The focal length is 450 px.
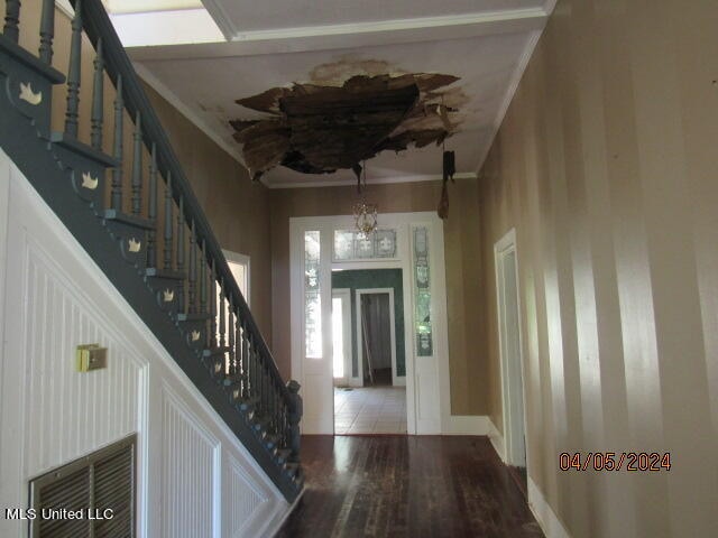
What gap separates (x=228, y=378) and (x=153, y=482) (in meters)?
0.63

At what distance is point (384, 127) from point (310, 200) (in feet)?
7.83

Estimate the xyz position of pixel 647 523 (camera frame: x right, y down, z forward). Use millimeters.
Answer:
(1028, 908, 1585)

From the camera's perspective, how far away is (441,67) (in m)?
3.12

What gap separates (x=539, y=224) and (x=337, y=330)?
7.16 metres

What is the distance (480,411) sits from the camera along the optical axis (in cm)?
536

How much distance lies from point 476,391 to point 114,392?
4487 mm

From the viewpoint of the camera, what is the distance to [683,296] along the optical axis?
1.30m

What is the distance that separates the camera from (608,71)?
1746 millimetres

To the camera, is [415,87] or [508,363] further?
[508,363]

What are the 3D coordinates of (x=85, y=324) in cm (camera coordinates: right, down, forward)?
(-96, 19, 156)

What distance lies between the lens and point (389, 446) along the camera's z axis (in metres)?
5.00

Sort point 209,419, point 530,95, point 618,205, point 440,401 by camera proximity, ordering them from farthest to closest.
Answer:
point 440,401, point 530,95, point 209,419, point 618,205

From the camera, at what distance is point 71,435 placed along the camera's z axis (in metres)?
1.49

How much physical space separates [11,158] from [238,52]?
1853mm

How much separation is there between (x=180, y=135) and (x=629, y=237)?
128 inches

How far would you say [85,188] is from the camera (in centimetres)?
150

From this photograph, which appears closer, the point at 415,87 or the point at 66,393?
the point at 66,393

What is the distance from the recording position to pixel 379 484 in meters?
3.92

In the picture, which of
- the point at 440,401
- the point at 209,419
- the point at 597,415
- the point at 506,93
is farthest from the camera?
the point at 440,401

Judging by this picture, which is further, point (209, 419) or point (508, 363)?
point (508, 363)

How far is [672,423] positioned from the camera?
139 cm

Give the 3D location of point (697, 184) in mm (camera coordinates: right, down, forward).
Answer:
(925, -232, 1219)
